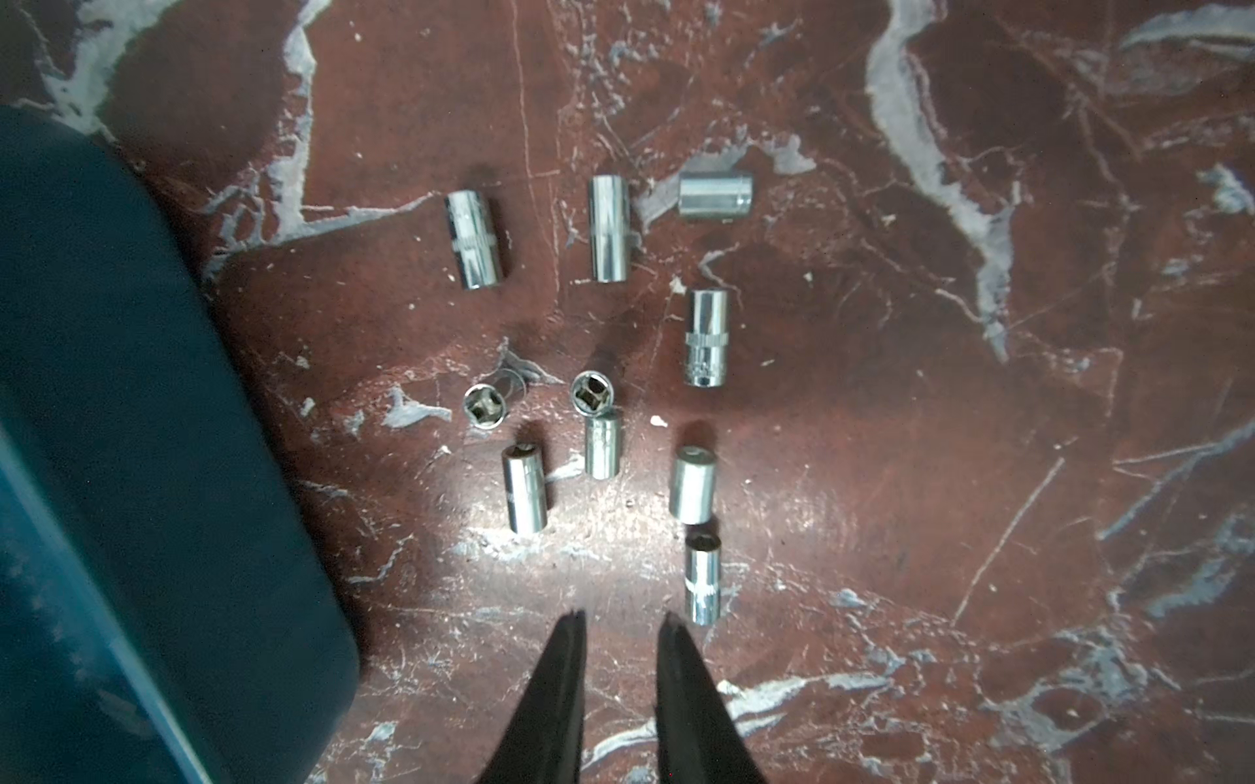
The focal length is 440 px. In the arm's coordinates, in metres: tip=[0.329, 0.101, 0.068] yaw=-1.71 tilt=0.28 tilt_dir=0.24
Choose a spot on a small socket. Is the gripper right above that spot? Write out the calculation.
Small socket: at (695, 461)
Where the gripper would land: (638, 506)
Offset right in the picture: about 0.018 m
Offset up in the picture: about 0.020 m
Picture right, in the arm's axes = (cos(yaw), sin(yaw)) = (cos(-1.71), sin(-1.71)) = (-0.139, -0.990)
Picture up, in the arm's axes = (-sin(yaw), cos(yaw)) = (0.990, -0.139)
Move = offset right * picture right + offset up * picture up = 0.018 * (-0.139, -0.990) + 0.020 * (0.990, -0.139) = (0.017, -0.021) m
New position = tip + move = (0.329, 0.101) + (0.017, -0.021) = (0.346, 0.080) m
Distance to move = sqrt(0.017^2 + (-0.021)^2) = 0.027 m
Lined up (within 0.02 m)? 0.027 >= 0.02, so no
